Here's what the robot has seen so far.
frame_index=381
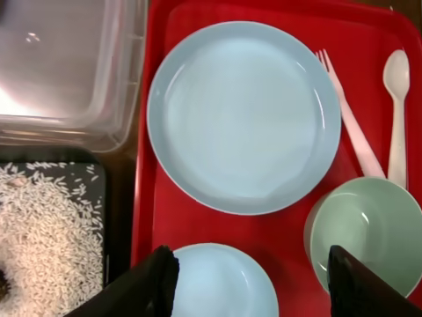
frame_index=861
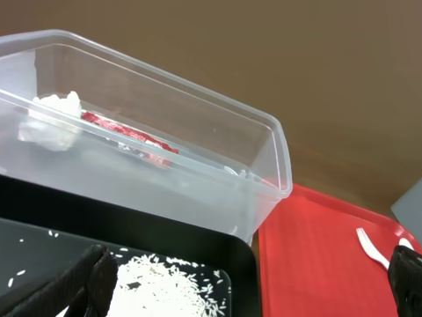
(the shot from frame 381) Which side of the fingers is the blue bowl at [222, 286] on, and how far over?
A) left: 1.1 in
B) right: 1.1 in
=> A
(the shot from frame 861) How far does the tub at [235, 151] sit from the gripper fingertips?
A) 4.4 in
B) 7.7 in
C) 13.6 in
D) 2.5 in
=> C
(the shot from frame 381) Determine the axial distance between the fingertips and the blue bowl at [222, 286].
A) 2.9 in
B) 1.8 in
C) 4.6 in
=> C
